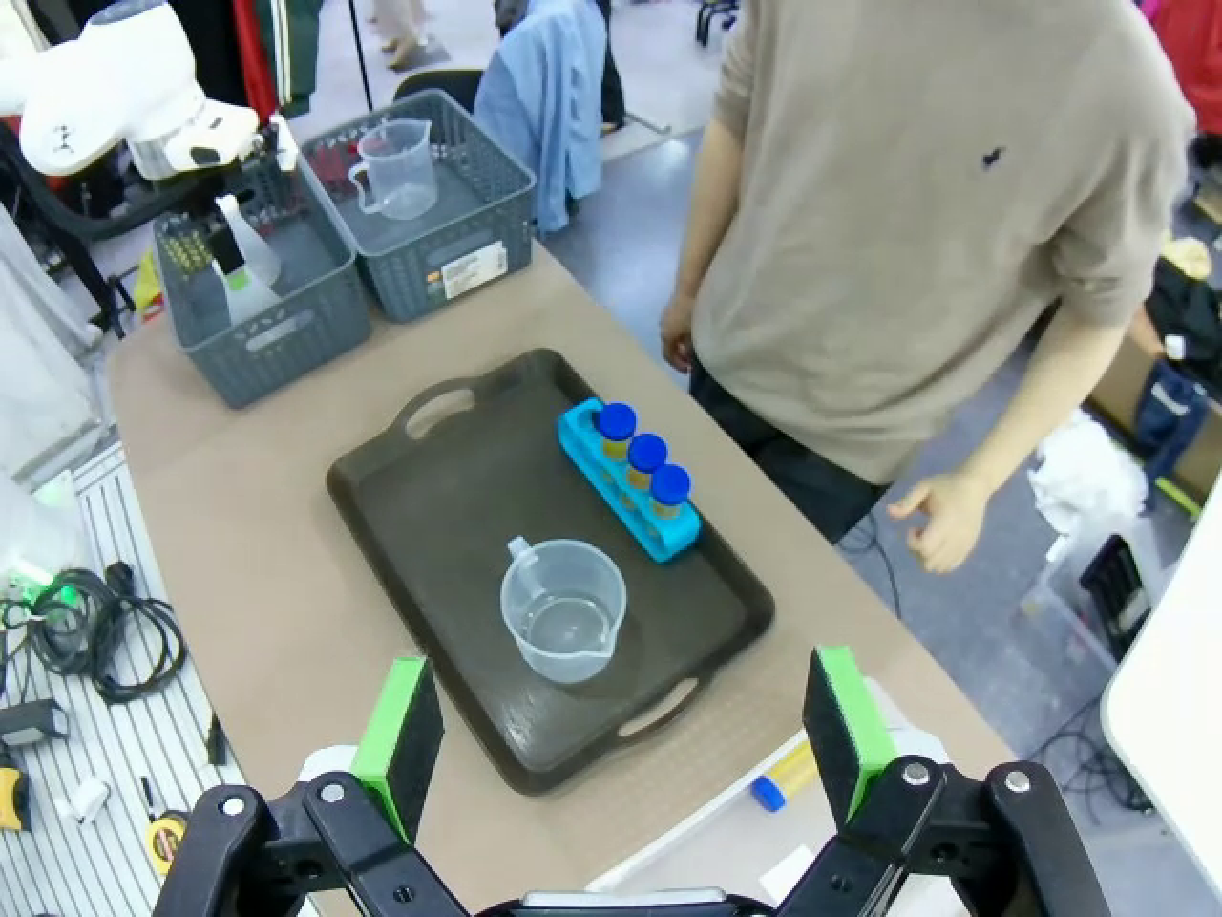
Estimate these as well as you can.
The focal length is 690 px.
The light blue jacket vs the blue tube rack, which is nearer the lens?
blue tube rack
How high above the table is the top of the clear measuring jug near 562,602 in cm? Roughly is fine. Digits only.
12
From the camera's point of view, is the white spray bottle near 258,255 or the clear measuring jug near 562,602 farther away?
white spray bottle
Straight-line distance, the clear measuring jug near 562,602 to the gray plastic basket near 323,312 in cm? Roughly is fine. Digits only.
42
